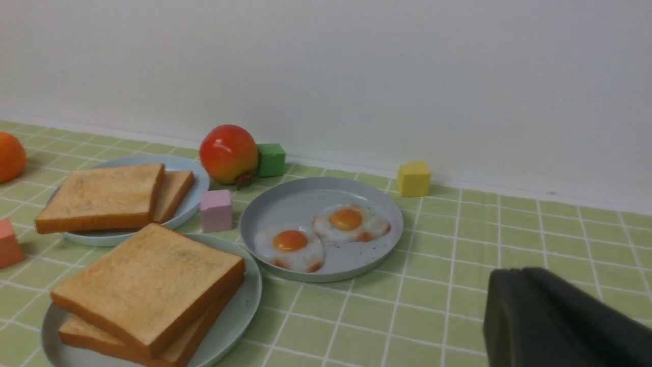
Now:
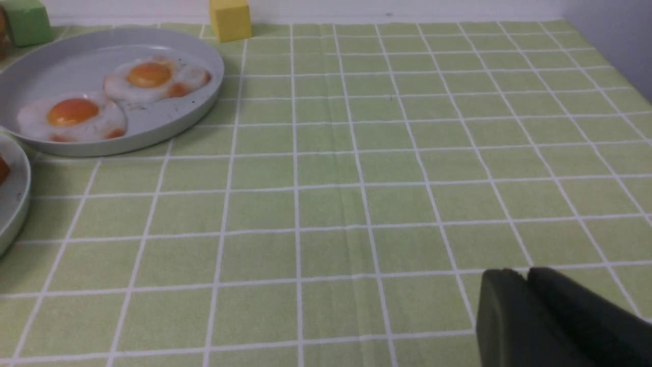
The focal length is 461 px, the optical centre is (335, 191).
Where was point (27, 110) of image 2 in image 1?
[261, 233]
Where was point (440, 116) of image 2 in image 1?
hidden
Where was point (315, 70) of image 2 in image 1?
[475, 236]
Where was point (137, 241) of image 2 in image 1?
[320, 361]
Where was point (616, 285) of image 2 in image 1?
out of view
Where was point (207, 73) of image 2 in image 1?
[388, 225]
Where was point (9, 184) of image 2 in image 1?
[241, 290]
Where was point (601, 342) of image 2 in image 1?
on the gripper
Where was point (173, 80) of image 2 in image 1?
[362, 227]
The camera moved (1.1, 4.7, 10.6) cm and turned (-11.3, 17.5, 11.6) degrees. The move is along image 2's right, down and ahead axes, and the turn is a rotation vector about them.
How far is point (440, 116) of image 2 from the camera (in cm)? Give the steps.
In image 1: hidden, so can't triangulate
Depth ~ 40.2 cm
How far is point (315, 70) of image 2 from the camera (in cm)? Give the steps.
In image 1: (475, 236)
Lens distortion: small
Without the rotation = (475, 236) rotated by (11.3, -17.5, -11.6) degrees = (328, 131)
Shift in y = 131 - 70 = 61 px
Pixels from centre = 131 - 191 = -60 px
Depth = (focal length * move down - pixels from centre * move ahead) / shift = (461 * 4.7 - (-60) * 10.6) / 61 = (2166.7 - (-636)) / 61 = 2802.7 / 61 = 45.9 cm
